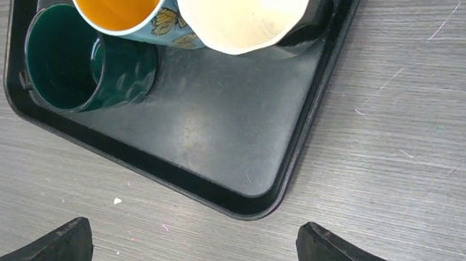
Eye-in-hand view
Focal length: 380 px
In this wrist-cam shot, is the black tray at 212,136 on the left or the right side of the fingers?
I'd say right.

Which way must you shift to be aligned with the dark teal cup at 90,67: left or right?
It's left for the dark teal cup at 90,67.

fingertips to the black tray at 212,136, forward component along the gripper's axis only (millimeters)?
Estimated 181 mm.

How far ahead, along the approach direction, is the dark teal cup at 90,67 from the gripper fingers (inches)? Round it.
Something like 10 in.

